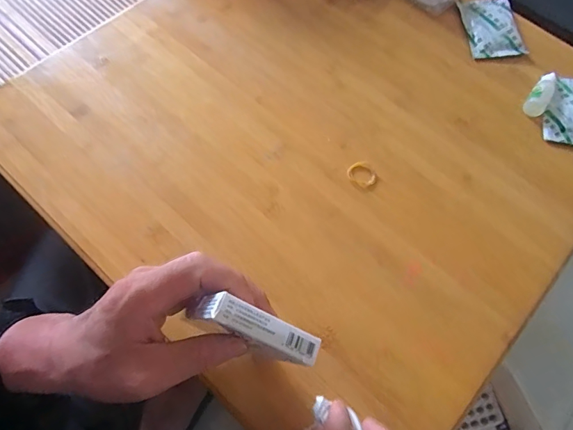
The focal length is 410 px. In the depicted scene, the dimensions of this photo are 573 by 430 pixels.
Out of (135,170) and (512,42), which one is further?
(512,42)

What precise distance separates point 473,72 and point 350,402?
1.344 feet

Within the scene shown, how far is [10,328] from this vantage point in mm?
286

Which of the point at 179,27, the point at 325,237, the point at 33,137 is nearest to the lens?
the point at 325,237

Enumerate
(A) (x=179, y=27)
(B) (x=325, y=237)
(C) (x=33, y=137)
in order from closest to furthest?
(B) (x=325, y=237), (C) (x=33, y=137), (A) (x=179, y=27)

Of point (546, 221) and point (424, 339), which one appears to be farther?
point (546, 221)

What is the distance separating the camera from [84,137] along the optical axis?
1.456 feet

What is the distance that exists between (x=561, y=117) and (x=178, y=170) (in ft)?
1.412

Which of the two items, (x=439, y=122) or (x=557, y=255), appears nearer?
(x=557, y=255)

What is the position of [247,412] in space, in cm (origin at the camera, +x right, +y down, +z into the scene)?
(-3.2, 16.0, 32.6)

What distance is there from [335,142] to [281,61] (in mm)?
130

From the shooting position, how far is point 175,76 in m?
0.485

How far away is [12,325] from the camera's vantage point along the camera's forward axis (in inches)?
11.33

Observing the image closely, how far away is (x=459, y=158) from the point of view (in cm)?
44.6

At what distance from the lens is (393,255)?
394 millimetres

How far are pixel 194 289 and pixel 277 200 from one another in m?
0.175

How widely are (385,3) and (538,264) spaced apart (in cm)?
37.2

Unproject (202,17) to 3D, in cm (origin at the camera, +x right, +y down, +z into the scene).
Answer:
(-10.5, -24.5, 52.9)

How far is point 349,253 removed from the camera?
15.44 inches

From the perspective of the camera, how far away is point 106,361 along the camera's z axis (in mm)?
255

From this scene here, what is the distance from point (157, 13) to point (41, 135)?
0.211 metres

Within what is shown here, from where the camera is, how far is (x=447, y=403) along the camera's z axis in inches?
13.20

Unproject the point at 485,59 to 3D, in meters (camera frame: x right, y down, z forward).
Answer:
(0.245, -0.190, 0.517)
